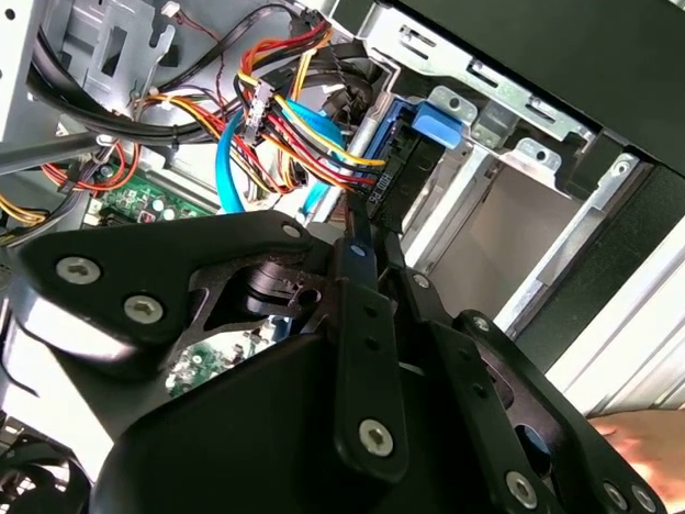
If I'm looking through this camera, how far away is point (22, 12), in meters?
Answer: about 0.139 m
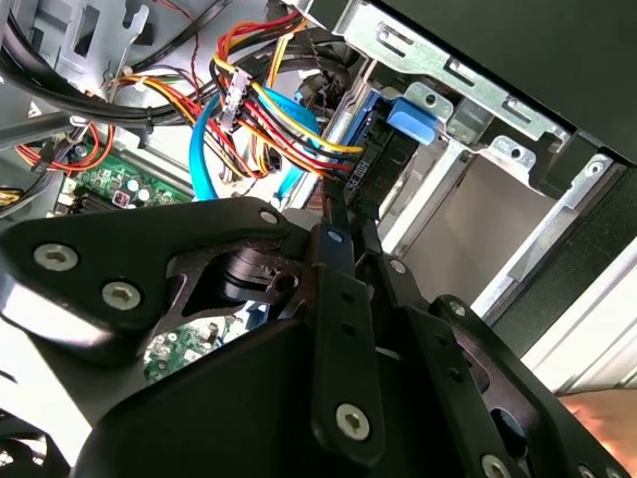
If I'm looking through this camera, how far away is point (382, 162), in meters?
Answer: about 0.160 m
